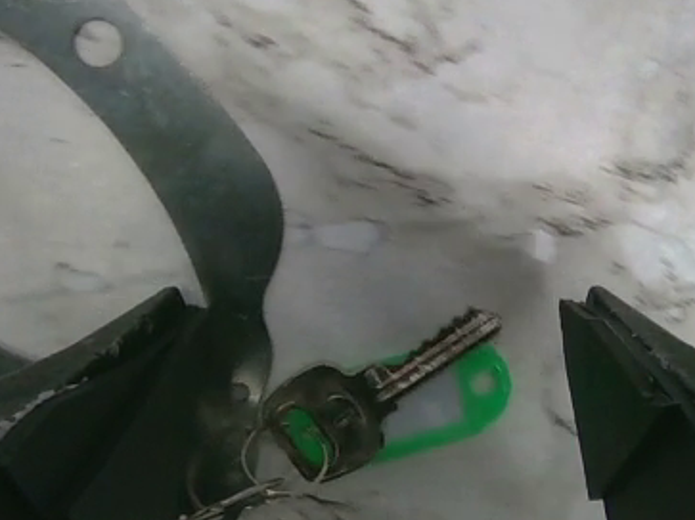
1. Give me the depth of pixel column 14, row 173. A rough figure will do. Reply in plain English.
The distance between the camera and pixel column 14, row 173 comes out to 15 centimeters.
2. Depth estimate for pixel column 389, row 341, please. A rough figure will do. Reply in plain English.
Relative to the camera, pixel column 389, row 341 sits at a depth of 16 centimeters.
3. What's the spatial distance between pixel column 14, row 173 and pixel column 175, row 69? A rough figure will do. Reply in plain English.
The actual distance between pixel column 14, row 173 and pixel column 175, row 69 is close to 4 centimeters.
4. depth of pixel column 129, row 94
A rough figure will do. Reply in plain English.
Along the camera's viewing axis, pixel column 129, row 94 is 15 centimeters out.
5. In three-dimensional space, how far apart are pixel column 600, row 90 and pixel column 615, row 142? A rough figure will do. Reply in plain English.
The vector from pixel column 600, row 90 to pixel column 615, row 142 has a length of 1 centimeter.
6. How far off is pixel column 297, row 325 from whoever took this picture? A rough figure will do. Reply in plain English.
The distance between the camera and pixel column 297, row 325 comes out to 16 centimeters.
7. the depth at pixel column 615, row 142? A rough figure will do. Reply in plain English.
In camera coordinates, pixel column 615, row 142 has a depth of 15 centimeters.
